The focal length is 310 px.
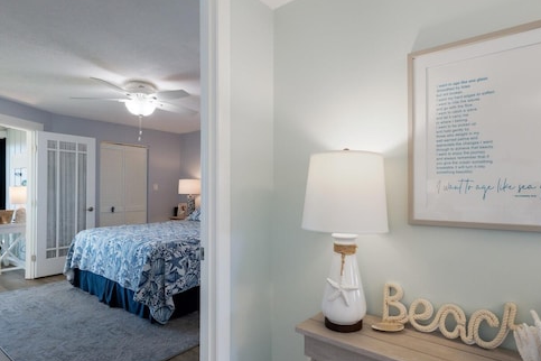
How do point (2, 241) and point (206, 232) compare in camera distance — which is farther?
point (2, 241)

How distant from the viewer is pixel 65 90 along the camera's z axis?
392 centimetres

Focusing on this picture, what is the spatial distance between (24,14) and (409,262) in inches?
110

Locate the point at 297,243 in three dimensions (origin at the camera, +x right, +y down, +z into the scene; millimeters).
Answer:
(144, 322, 1593)

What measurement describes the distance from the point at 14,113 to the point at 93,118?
0.99m

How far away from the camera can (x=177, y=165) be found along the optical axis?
671 cm

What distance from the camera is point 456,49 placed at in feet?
3.57

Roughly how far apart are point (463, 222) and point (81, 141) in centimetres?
545

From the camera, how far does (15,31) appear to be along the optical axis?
2534 millimetres

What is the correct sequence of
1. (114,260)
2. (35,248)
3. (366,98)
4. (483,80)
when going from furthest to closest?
1. (35,248)
2. (114,260)
3. (366,98)
4. (483,80)

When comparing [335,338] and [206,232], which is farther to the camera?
[206,232]

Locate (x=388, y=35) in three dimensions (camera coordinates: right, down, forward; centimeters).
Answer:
(50, -61, 128)

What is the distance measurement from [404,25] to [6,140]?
6.96 m

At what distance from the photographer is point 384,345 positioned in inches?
40.1

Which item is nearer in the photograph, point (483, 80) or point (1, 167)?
point (483, 80)

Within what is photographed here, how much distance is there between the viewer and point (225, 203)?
1452 millimetres

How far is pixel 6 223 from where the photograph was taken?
5025mm

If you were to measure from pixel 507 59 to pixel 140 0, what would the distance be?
6.61 feet

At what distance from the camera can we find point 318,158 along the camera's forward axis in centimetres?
118

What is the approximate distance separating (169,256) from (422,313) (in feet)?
8.49

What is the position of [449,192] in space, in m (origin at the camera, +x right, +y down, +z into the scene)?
(0.67, 0.04, 1.10)

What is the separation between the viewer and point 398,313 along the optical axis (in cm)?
124

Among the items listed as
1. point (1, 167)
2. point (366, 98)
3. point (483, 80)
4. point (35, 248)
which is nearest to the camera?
point (483, 80)
